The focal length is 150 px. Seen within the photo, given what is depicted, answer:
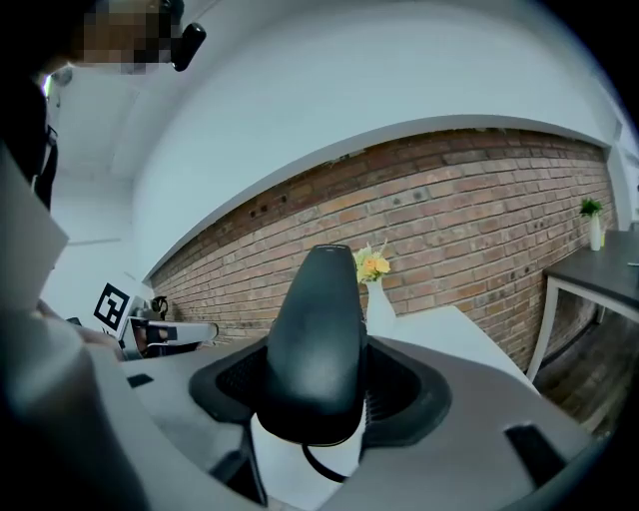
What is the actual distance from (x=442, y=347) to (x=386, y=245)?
1.260 feet

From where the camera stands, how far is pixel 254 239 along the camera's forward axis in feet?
2.364

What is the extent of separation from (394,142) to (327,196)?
0.351 metres

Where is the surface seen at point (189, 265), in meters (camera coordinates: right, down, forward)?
(-1.016, 0.062, 0.956)

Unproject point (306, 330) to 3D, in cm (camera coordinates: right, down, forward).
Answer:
(-0.9, 4.7, 9.2)

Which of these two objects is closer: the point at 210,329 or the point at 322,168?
the point at 210,329

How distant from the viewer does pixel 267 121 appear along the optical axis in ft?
1.575

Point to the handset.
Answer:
[316,334]

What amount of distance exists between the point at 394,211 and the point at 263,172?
0.519 metres

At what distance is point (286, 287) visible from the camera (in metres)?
0.694

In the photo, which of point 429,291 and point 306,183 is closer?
point 429,291

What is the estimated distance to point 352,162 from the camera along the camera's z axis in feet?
1.755

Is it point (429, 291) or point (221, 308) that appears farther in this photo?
point (221, 308)

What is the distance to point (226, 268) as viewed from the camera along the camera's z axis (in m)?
0.812

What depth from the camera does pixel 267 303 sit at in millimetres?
742

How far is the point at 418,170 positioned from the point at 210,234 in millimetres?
1141

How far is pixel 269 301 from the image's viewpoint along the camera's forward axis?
0.736 meters

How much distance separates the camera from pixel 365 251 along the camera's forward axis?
0.479 m
